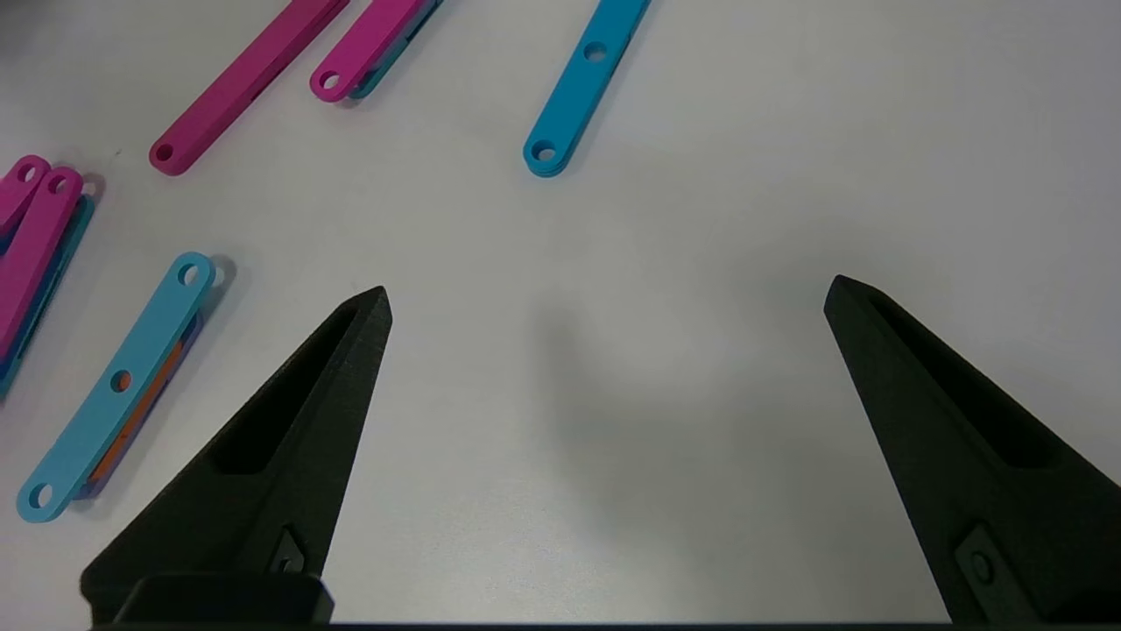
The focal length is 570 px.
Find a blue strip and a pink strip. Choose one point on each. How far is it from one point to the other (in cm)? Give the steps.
Blue strip: at (578, 93), depth: about 23.4 cm
Pink strip: at (188, 150), depth: about 25.9 cm
Gap across the image: about 17.8 cm
Depth gap = 25.9 - 23.4 = 2.5 cm
Distance = sqrt(gap across the image^2 + depth gap^2) = sqrt(17.8^2 + 2.5^2) = 18.0 cm
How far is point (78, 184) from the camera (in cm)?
25.9
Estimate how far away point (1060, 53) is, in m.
0.214
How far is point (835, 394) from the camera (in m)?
0.195
